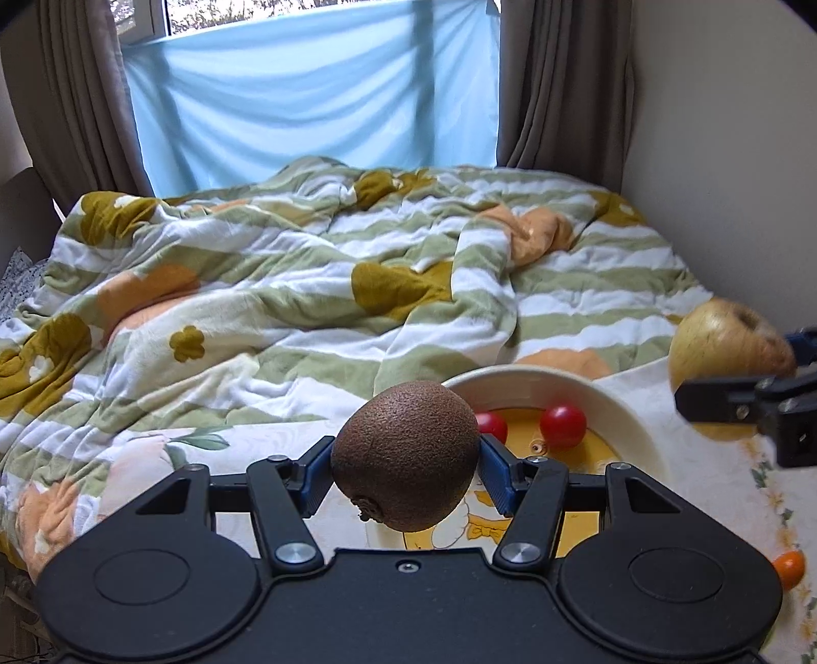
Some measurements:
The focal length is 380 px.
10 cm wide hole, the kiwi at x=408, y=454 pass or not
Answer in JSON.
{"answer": true}
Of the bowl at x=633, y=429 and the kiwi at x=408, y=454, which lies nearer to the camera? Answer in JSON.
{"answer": "kiwi"}
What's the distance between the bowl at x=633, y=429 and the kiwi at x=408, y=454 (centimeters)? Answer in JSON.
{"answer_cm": 19.3}
